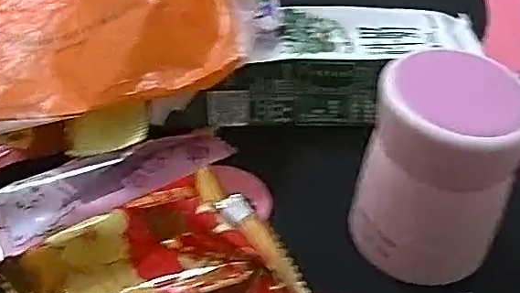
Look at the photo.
Is the gripper opening of 30mm wide enough to fit around the pink cylinder bottle? Answer: Nope
Assuming the camera doesn't move, which way should the pink cylinder bottle be pushed sideways so it sits in the horizontal centre of the image? Answer: Left
